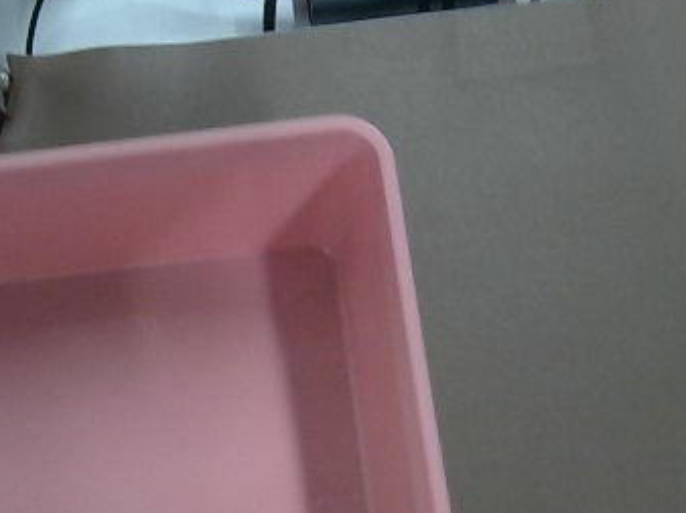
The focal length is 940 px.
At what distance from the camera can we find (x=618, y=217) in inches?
14.42

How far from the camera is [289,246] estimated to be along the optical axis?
0.35 metres

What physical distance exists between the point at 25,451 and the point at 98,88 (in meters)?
0.14

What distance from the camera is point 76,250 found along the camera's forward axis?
1.054 feet

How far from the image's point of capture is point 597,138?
0.37 m

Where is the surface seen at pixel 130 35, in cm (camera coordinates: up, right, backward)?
(11.7, -11.2, -48.8)

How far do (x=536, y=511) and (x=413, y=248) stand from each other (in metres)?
0.10

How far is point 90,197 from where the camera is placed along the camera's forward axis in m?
0.28

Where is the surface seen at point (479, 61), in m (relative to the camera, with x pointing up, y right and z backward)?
(0.077, 0.054, -0.378)

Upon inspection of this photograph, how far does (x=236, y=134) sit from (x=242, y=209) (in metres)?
0.06

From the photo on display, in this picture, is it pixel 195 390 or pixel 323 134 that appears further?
pixel 195 390

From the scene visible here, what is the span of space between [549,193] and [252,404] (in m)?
0.14

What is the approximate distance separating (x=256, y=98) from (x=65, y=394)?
0.14m

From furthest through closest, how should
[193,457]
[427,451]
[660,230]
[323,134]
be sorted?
1. [660,230]
2. [193,457]
3. [323,134]
4. [427,451]

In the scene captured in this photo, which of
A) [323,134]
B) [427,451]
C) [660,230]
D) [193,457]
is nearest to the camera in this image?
[427,451]

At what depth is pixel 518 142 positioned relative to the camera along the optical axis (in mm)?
371

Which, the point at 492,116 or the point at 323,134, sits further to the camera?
the point at 492,116

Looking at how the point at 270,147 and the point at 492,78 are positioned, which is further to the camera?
the point at 492,78

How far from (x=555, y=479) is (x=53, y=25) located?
0.34 metres

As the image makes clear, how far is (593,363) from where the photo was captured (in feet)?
1.15

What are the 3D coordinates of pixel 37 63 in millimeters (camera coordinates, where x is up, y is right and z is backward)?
(77, -121, -363)

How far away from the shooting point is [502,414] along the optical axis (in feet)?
1.13

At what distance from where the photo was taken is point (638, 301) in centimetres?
35.9
